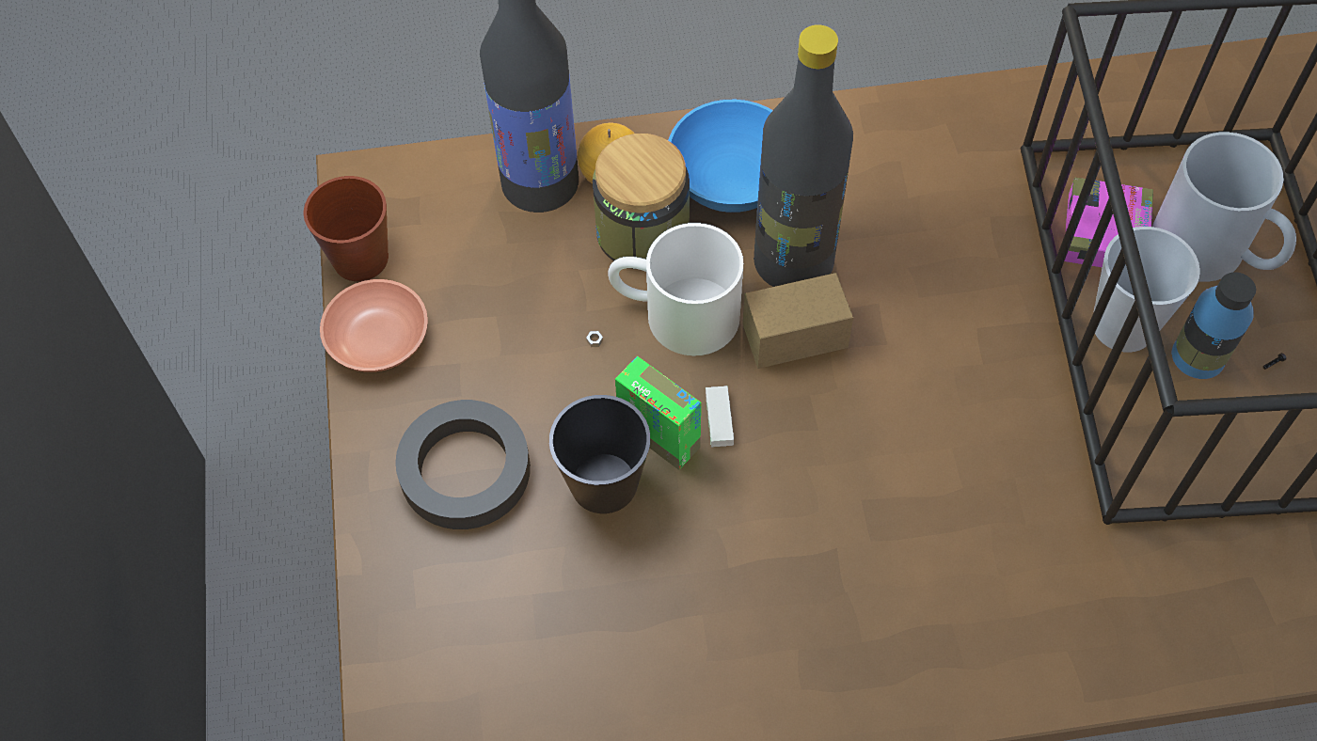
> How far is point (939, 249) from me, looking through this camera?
1.46 m.
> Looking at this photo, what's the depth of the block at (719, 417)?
1.36 m.
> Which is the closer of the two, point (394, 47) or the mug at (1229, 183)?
The mug at (1229, 183).
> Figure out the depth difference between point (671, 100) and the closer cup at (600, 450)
0.99 m.
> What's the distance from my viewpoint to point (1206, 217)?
1.36 m.
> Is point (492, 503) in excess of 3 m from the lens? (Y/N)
N.
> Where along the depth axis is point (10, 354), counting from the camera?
1.37 m.
